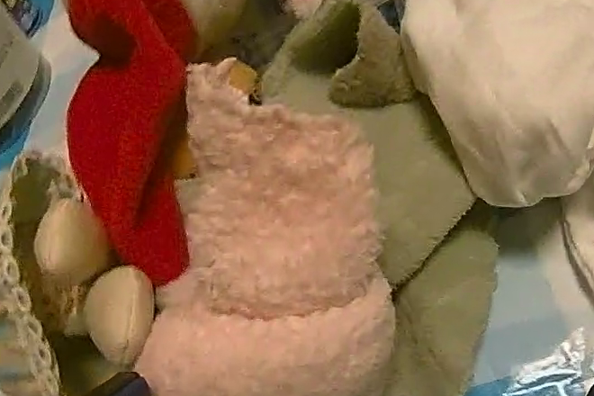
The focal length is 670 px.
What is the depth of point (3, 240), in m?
0.172
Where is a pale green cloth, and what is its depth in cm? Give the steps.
Location: (338, 62)
Edge pixels: (316, 9), (470, 381)
Apparent span = sqrt((470 - 316)**2 + (381 - 9)**2) = 403 px
Real span ~ 11.3 cm
Distance from the camera = focal length * real span / apparent span = 670 * 11.3 / 403 = 18.8 cm
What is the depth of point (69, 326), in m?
0.179
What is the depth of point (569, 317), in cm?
20.5
